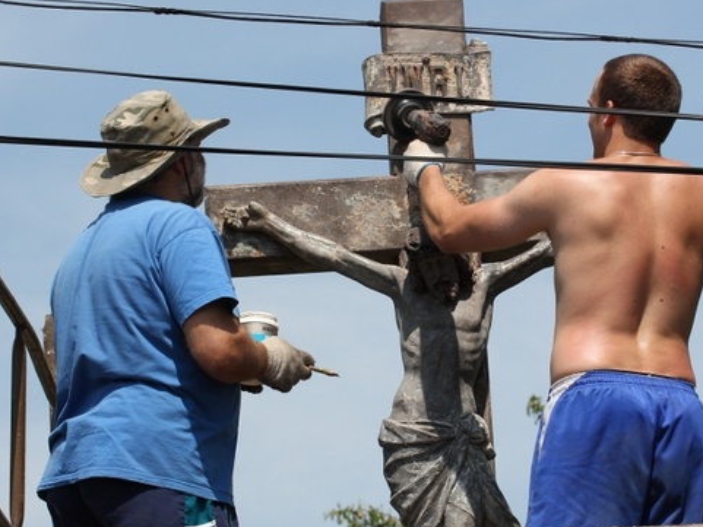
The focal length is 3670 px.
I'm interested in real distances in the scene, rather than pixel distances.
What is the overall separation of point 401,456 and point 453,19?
1690 mm

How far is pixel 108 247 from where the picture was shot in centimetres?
880

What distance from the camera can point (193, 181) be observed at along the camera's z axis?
920cm

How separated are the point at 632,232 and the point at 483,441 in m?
2.53

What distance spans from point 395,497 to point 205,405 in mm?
2728

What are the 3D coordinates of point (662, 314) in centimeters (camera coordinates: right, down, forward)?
(75, 12, 888)

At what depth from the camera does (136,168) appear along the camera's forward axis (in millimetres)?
9104

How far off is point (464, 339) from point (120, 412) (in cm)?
307

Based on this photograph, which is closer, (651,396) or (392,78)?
(651,396)

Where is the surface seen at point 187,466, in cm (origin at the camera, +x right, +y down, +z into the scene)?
(-38, 47, 853)

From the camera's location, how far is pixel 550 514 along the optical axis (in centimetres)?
858

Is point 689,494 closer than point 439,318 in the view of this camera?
Yes

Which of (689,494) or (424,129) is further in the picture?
(424,129)

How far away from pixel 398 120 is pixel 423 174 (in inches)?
28.6

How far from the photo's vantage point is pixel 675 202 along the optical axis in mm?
8989

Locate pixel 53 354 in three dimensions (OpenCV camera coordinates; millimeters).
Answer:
(-938, 285, 11566)

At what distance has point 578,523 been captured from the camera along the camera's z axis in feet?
28.0

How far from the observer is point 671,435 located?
28.4 ft

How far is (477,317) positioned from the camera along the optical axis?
11.6 metres

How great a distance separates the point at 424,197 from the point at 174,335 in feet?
4.74

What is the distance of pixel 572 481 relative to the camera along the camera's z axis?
28.2ft
